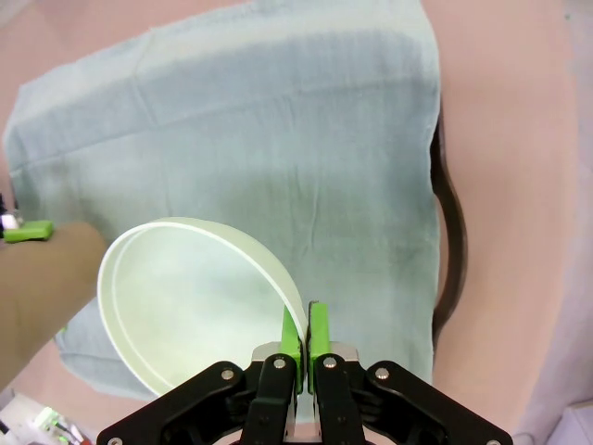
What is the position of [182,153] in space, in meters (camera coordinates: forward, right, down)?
(0.233, -0.084, -0.056)

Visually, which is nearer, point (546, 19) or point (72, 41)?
point (546, 19)

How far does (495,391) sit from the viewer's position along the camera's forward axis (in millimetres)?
255

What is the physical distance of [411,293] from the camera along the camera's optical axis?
0.740 feet

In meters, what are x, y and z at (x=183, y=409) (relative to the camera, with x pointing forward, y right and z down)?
(0.082, -0.032, 0.050)

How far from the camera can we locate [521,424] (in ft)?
0.860

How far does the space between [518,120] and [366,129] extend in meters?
0.114

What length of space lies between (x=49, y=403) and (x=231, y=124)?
0.565 m

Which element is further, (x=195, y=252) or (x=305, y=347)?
(x=195, y=252)

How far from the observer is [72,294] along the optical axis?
199 mm

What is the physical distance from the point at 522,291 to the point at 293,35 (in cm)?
25.2

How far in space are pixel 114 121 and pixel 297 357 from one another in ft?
0.741

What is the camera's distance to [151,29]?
0.716 feet

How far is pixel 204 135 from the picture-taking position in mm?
226

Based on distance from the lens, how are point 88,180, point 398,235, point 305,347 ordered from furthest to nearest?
point 88,180 → point 398,235 → point 305,347

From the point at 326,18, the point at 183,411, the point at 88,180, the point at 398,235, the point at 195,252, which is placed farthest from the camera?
the point at 88,180

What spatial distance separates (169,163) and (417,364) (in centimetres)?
24.2

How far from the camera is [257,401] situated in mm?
84

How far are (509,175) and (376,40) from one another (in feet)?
0.430

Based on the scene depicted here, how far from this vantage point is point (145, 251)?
0.157 meters

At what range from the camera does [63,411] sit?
0.403 metres

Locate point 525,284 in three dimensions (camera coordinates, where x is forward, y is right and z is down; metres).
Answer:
(0.223, 0.182, 0.043)
